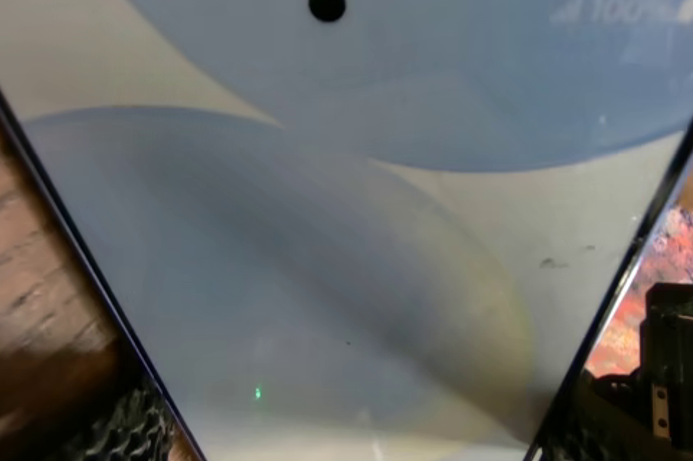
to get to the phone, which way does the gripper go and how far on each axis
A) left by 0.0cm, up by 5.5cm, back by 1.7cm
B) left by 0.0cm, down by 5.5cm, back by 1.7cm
A) left by 0.0cm, up by 5.5cm, back by 1.7cm
